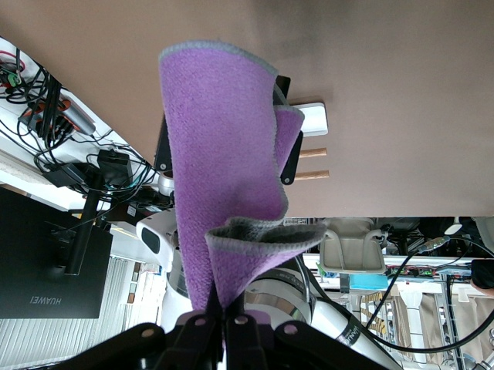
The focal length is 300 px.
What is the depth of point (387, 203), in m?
0.96
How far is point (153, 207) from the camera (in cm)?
104.1
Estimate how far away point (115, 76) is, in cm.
53.0
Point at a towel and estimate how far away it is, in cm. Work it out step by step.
Location: (230, 146)
Endpoints: (220, 43), (257, 275)
Apparent span = sqrt((257 - 220)^2 + (275 - 43)^2) = 235 px
True span: about 12.3 cm
Depth = focal length * true span / apparent span = 300 * 12.3 / 235 = 15.7 cm
